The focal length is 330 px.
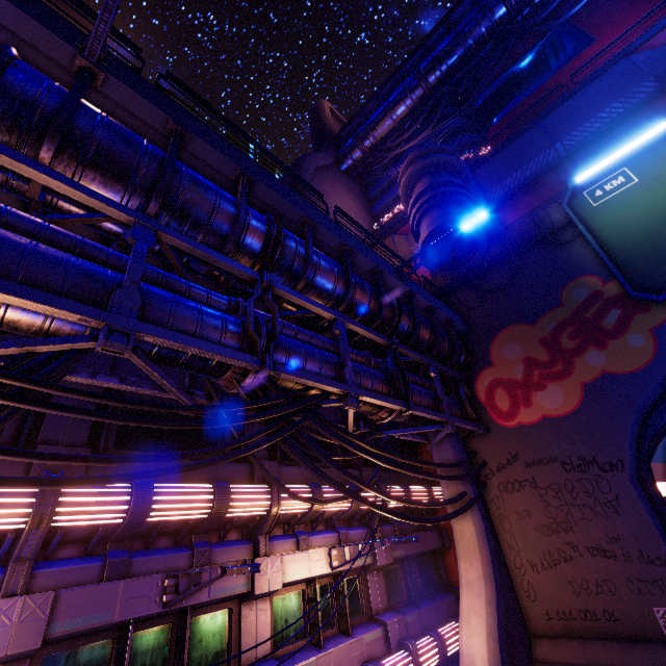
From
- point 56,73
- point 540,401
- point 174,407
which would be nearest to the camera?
point 174,407

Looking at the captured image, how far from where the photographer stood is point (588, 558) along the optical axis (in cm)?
1032

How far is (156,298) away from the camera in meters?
5.64

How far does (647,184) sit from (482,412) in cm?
1003

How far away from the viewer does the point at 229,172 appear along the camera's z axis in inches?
295

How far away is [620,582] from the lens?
970cm

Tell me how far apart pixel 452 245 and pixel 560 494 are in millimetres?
9738

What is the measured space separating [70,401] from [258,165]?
7100 mm

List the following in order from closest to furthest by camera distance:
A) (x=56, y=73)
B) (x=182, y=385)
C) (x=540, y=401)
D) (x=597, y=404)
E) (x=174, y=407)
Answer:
(x=174, y=407), (x=56, y=73), (x=182, y=385), (x=597, y=404), (x=540, y=401)

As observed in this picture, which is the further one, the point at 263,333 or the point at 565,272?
the point at 565,272

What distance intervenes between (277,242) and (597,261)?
40.4 ft

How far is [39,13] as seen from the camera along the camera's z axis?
5.24 metres

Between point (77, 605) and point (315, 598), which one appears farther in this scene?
point (315, 598)

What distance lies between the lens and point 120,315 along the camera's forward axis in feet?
15.7

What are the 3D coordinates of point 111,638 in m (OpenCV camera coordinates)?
(-4.42, 6.10, 6.65)

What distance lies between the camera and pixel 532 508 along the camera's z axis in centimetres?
1169

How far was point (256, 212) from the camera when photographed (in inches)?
304

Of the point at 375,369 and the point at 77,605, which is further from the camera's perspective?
the point at 375,369

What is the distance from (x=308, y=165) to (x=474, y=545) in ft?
97.2

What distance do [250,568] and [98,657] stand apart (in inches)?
164

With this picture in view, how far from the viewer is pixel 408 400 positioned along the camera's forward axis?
9633mm

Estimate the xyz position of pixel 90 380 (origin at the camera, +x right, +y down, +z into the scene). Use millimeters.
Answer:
(-4281, 834, 5867)

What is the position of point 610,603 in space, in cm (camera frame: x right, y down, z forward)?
(809, 787, 971)
